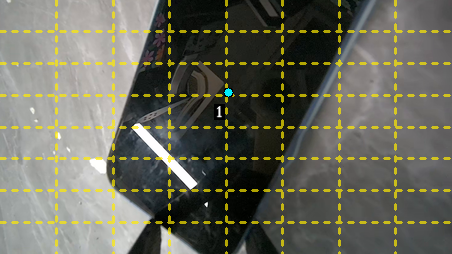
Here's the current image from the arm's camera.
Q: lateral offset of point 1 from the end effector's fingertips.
1.2 centimetres to the right

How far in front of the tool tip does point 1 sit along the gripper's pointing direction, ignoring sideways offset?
1.4 centimetres

